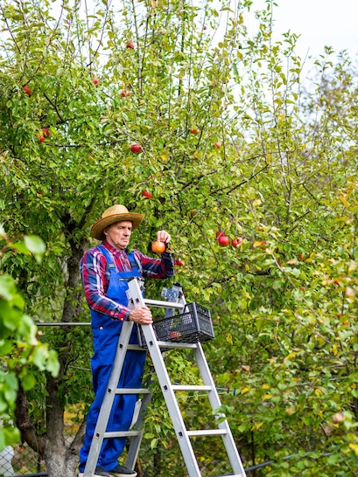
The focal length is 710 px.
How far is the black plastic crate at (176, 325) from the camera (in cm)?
378.9
